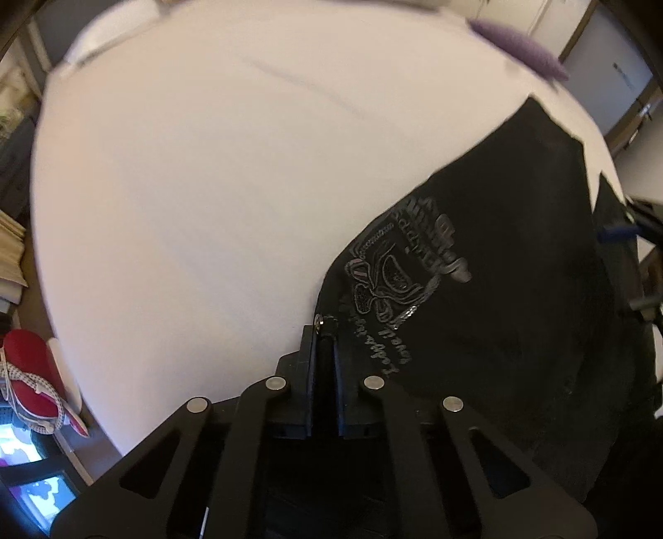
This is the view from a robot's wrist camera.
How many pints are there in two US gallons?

There are 16 pints in two US gallons.

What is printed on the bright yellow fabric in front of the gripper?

The fabric is black, with a greyish graphic and lettering.

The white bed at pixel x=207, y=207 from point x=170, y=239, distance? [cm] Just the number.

3.4

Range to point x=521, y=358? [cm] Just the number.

15.3

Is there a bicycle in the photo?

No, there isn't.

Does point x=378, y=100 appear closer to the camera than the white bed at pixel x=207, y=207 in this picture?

no

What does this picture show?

A black gripper holds a piece of black fabric with a printed design over a large white surface that looks like a bed, with a red shoe-like item and a lit screen off to the left.

